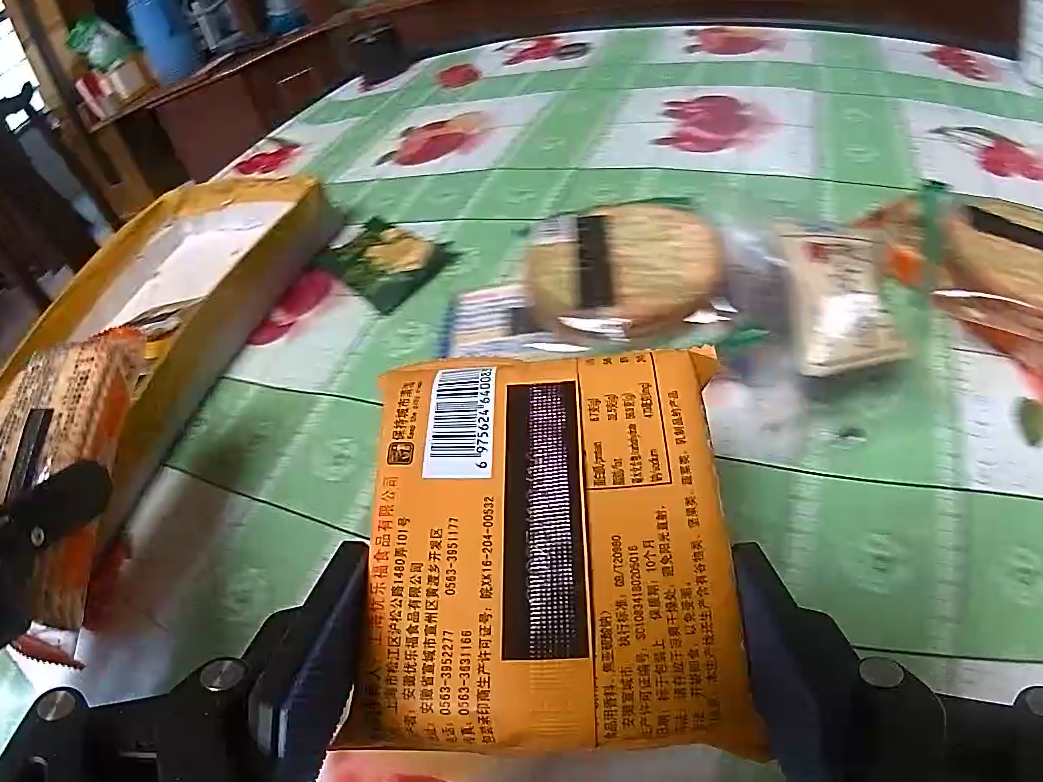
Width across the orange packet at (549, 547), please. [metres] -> I'd say 0.066 m.
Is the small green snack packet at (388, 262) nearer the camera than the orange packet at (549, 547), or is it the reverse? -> It looks like the orange packet is nearer.
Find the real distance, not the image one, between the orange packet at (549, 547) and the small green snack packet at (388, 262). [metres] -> They're about 0.238 m apart.
